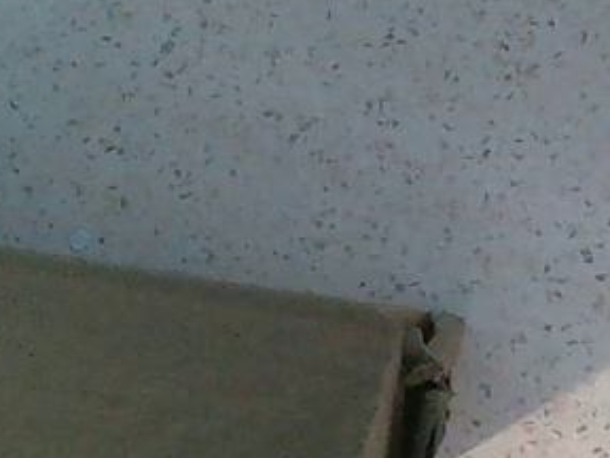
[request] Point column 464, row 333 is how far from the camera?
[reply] around 10.1 inches
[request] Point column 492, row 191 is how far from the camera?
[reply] around 10.3 inches
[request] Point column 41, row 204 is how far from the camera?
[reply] around 11.4 inches
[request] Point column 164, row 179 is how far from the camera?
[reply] around 11.1 inches
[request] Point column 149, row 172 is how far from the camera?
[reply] around 11.2 inches
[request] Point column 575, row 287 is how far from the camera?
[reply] around 9.9 inches
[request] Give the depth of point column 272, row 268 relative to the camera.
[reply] around 10.7 inches
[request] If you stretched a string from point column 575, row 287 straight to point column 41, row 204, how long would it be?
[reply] around 7.1 inches
